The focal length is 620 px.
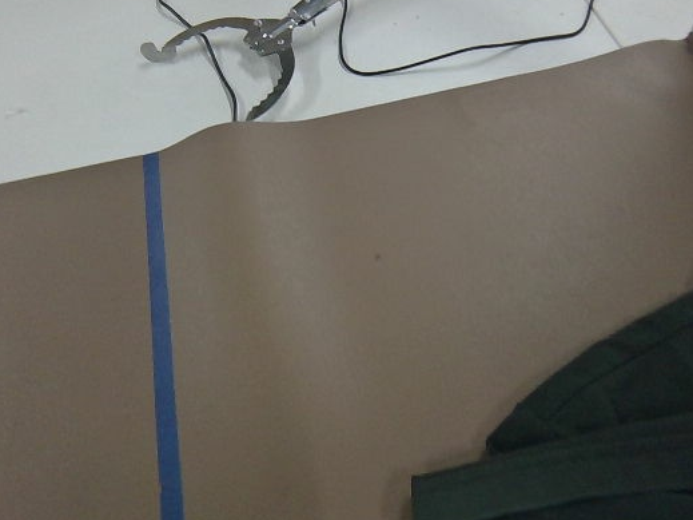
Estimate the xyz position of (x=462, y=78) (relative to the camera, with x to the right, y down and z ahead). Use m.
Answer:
(0.104, -0.162, 0.551)

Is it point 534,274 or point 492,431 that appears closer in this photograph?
point 492,431

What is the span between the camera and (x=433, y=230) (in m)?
0.34

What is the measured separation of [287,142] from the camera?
1.245 ft

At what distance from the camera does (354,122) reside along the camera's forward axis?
38.6 centimetres

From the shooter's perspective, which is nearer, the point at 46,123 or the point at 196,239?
the point at 196,239

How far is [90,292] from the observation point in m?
0.33

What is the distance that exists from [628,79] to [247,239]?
0.858 feet

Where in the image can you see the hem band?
(624, 487)

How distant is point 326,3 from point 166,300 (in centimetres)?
38.1

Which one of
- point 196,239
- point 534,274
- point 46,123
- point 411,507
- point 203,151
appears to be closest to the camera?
point 411,507

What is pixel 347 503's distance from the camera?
270 mm

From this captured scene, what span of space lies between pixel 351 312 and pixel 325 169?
9.6 cm

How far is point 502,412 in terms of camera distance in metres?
0.29

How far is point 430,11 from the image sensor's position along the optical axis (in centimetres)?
60.1

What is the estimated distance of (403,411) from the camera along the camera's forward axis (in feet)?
0.95

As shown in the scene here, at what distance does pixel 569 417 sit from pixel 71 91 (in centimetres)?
49.6

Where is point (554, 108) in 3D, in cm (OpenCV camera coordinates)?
(13.0, -9.4, 38.3)
